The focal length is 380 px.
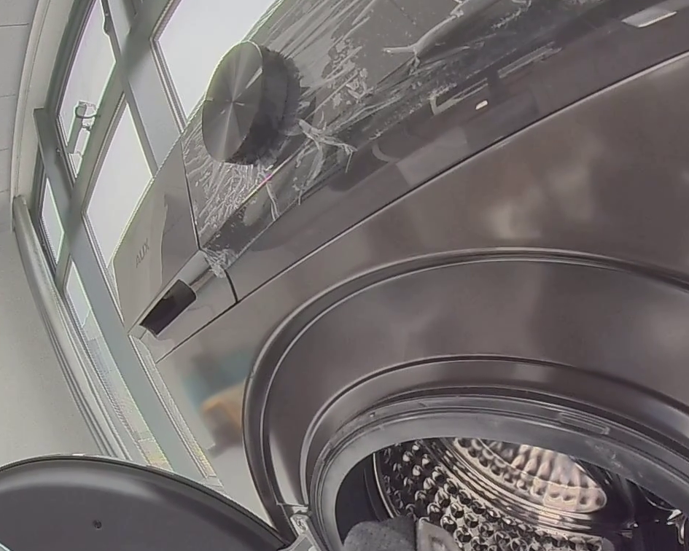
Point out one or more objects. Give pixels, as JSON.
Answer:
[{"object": "garment", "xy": [379, 548]}]

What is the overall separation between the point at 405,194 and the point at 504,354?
0.08 m

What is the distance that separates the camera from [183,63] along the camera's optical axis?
131.8cm

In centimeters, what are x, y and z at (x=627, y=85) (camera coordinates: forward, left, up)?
(9.0, -8.2, 6.1)

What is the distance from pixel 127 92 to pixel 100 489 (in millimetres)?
1511

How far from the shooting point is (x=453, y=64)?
0.12 meters

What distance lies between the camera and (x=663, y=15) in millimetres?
76

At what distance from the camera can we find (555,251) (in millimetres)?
119

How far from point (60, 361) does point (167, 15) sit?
104.77 inches

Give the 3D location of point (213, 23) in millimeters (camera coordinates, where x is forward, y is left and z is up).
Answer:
(1175, 465, 864)

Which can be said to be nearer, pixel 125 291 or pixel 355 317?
pixel 355 317

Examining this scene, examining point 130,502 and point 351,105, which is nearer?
point 351,105

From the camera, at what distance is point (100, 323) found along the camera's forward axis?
7.394ft

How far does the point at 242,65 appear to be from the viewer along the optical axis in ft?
0.57

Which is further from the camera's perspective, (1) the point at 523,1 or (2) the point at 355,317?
(2) the point at 355,317

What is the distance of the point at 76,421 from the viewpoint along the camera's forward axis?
2.56m

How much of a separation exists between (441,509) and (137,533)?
0.31 metres

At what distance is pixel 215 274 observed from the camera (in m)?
0.24
